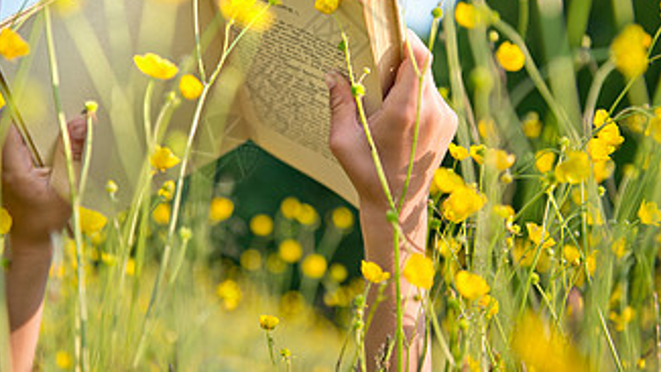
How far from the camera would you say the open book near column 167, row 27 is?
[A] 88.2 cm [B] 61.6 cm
[B]
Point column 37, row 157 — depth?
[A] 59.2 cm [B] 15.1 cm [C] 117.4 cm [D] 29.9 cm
[A]
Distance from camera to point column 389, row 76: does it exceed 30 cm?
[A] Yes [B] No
[A]
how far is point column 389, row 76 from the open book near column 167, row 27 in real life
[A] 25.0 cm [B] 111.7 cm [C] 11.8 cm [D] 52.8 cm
[C]
